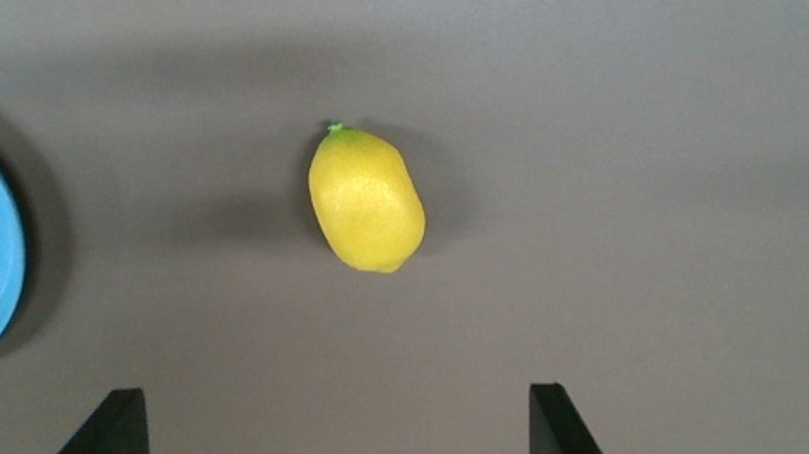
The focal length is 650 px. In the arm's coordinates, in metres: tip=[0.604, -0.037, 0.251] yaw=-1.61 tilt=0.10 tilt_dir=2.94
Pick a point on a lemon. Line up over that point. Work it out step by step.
Lemon: pixel (369, 209)
Spot straight below the gripper: (365, 187)
Error right in the picture ≈ 0.003 m
Error up in the picture ≈ -0.013 m
Picture right, in the arm's axes = (cos(yaw), sin(yaw)) = (cos(-1.61), sin(-1.61)) = (-0.039, -0.999)
Picture up, in the arm's axes = (-sin(yaw), cos(yaw)) = (0.999, -0.039)
Move = error right * picture right + error up * picture up = 0.003 * (-0.039, -0.999) + (-0.013) * (0.999, -0.039) = (-0.013, -0.002) m
Goal = tip + move = (0.604, -0.037) + (-0.013, -0.002) = (0.591, -0.039) m
Length of the move = sqrt((-0.013)^2 + (-0.002)^2) = 0.013 m
Lined up already (within 0.02 m)? 0.013 < 0.02, so yes
